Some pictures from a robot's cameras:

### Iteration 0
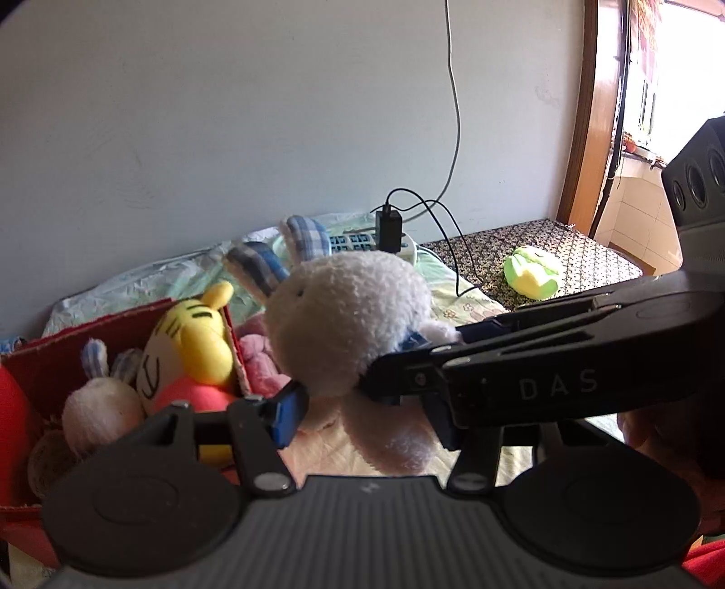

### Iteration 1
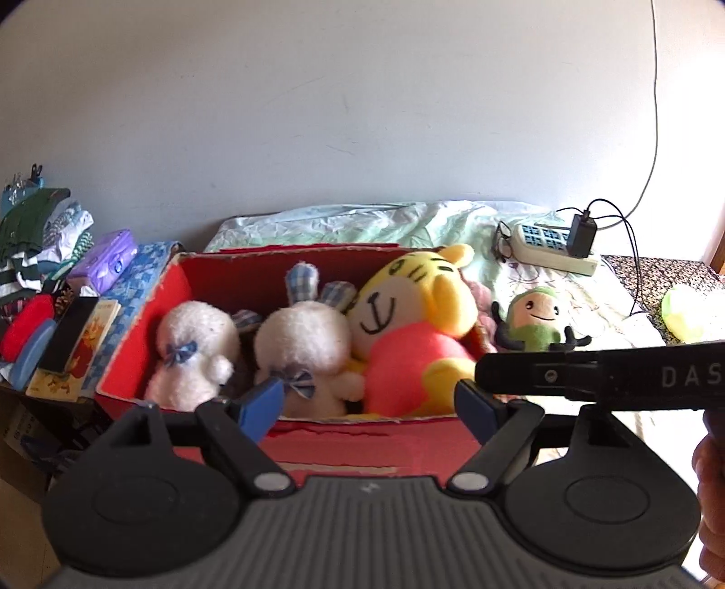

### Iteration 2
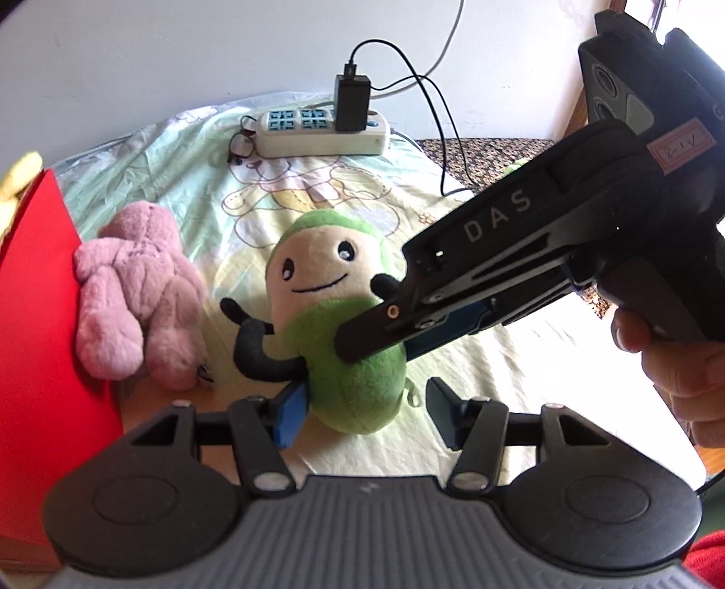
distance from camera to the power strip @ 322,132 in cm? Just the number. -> 35.7
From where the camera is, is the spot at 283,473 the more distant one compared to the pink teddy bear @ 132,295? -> No.
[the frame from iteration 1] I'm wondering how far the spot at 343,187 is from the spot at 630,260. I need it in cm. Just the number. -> 84.4
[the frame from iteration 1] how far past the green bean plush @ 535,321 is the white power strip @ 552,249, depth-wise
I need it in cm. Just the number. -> 17.8
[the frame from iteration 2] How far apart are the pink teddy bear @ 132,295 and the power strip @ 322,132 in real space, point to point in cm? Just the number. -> 28.7
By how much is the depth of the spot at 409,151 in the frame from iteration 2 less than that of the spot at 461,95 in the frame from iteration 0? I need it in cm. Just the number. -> 32.6
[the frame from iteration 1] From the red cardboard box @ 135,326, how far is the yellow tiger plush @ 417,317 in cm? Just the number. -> 23.6
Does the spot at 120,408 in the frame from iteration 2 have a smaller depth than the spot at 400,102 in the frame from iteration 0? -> Yes.
